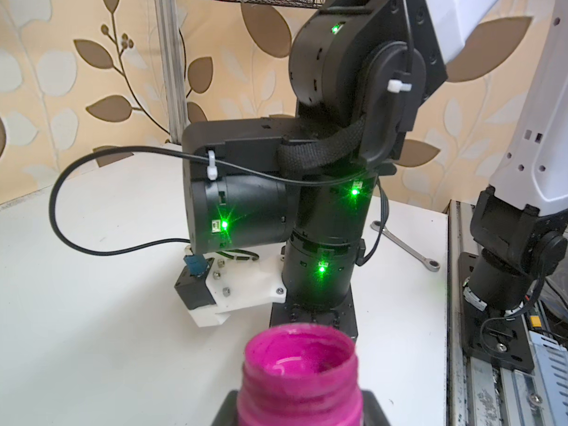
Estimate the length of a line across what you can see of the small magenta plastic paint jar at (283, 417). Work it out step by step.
Real size ≈ 2.7 cm
Opposite edges: (238, 417), (362, 417)
Size in the image = 362 - 238 = 124 px
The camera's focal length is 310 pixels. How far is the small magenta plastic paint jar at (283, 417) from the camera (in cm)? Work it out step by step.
Distance = focal length * real size / size in the image = 310 * 2.7 / 124 = 6.8 cm
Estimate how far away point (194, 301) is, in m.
0.257
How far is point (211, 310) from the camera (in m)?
0.261
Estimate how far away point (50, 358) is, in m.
0.300
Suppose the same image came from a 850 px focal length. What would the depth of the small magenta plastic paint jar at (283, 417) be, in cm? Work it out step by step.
Distance = focal length * real size / size in the image = 850 * 2.7 / 124 = 18.5 cm
